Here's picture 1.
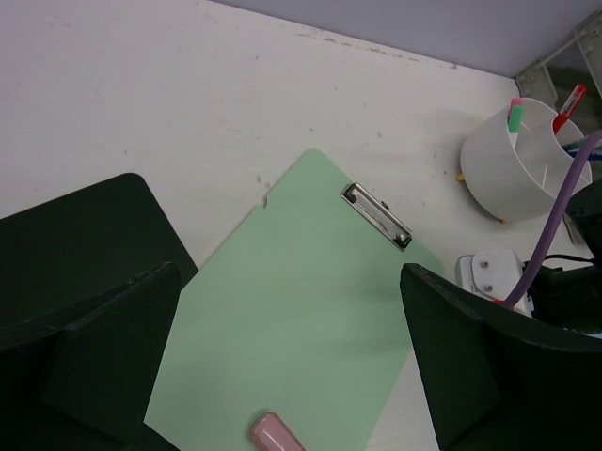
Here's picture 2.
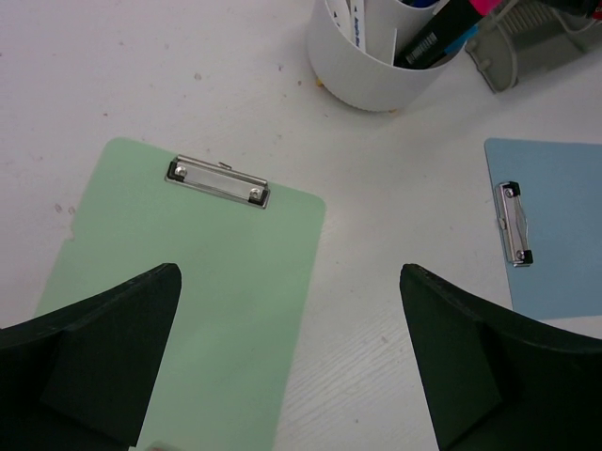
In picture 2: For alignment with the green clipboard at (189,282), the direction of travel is left.
